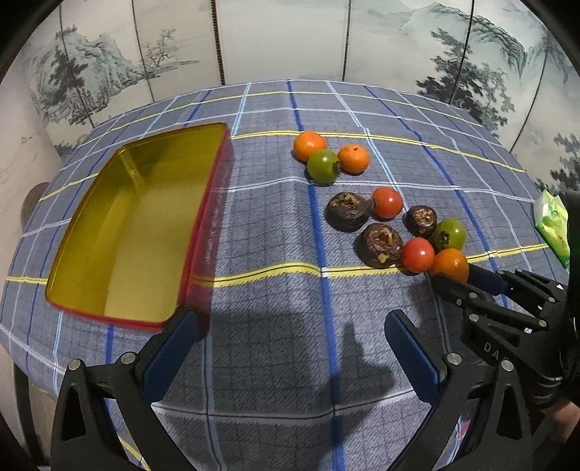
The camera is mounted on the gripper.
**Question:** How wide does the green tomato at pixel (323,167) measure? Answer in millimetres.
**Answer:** 34 mm

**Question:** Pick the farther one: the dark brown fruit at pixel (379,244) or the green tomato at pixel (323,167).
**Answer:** the green tomato

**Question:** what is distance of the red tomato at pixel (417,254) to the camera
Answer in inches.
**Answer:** 6.4 in

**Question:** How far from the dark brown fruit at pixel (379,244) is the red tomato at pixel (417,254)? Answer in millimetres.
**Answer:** 35 mm

